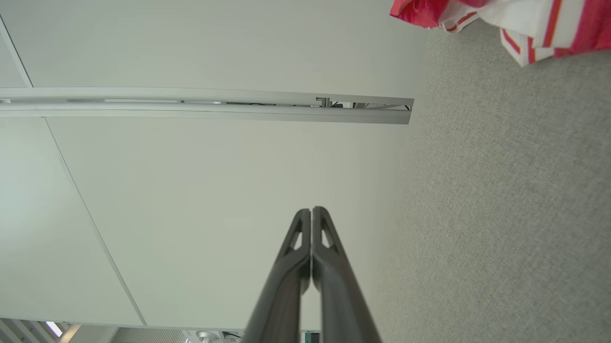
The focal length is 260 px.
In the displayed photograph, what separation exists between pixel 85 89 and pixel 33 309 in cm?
120.1

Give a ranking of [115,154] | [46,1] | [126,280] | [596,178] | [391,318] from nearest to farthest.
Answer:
[596,178], [391,318], [46,1], [115,154], [126,280]

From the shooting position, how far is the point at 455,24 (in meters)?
0.255

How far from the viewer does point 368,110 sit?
2.274 feet

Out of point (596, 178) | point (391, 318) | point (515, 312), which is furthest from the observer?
point (391, 318)

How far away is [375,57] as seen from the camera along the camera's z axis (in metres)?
0.635

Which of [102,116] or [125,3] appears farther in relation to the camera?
[102,116]

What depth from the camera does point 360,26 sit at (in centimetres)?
60.6

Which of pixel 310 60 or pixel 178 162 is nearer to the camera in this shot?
pixel 310 60

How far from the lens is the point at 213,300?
1.048m

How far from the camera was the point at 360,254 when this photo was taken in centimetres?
90.9

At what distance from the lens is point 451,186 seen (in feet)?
0.812

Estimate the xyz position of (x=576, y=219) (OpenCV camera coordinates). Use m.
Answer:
(0.142, 0.025, 0.127)

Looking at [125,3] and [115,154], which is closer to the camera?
[125,3]

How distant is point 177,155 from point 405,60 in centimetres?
66.2

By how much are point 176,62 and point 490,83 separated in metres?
0.679

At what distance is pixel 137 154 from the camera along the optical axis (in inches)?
29.88

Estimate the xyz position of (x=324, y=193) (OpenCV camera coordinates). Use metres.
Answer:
(0.058, 0.069, 0.803)

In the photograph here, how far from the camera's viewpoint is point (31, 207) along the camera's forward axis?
0.843 m

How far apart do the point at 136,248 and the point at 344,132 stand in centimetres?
86.0

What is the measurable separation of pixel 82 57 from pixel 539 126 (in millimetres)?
901

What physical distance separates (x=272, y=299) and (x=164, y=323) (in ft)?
4.603

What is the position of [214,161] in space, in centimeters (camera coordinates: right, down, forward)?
(-26.8, -3.0, 76.6)
